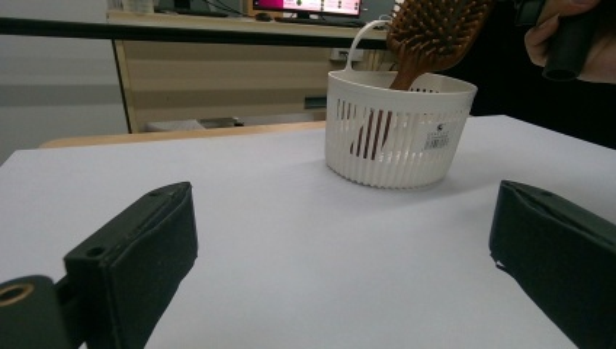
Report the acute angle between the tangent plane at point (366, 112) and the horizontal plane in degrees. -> Roughly 83 deg
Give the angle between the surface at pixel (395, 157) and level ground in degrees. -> Roughly 90 deg
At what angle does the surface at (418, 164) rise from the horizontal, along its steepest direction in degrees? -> Roughly 85 deg
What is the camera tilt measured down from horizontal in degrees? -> Roughly 26 deg
